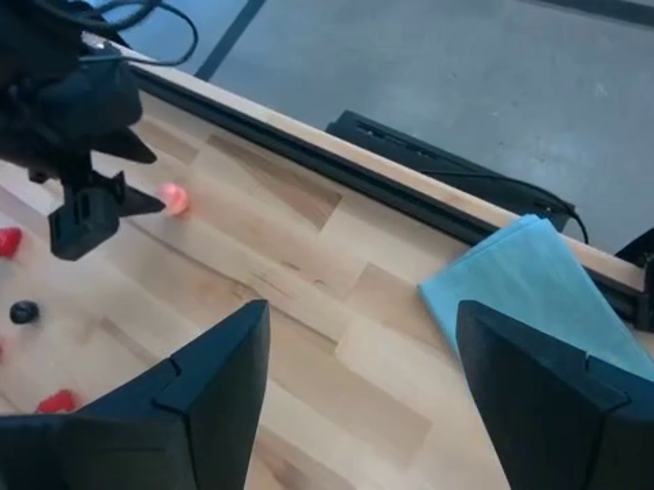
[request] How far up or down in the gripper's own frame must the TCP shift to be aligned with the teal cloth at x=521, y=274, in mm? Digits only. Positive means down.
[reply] 88
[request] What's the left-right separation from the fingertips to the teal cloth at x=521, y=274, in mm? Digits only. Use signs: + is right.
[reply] 136
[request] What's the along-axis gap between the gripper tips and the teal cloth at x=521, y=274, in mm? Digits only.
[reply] 218
